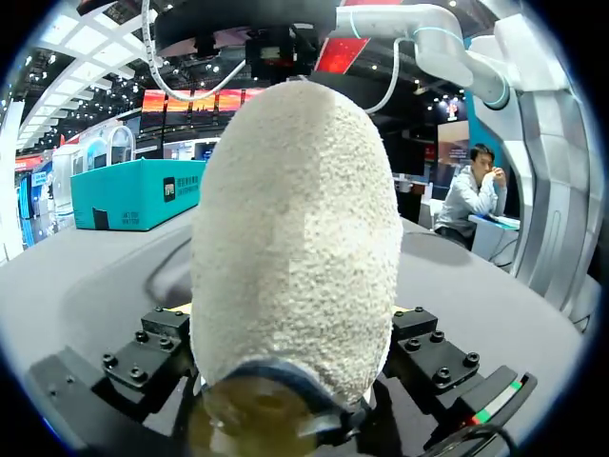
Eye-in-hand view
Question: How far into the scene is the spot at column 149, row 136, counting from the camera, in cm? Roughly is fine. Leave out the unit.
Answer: 406

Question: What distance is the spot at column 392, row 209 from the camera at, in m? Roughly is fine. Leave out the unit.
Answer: 0.06

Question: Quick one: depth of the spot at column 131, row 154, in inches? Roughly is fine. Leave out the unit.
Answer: 156

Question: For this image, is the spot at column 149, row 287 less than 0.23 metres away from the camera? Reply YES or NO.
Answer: YES

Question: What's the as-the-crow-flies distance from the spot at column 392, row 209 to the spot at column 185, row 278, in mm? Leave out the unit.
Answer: 204

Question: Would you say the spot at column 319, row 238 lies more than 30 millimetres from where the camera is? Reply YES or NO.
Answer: YES

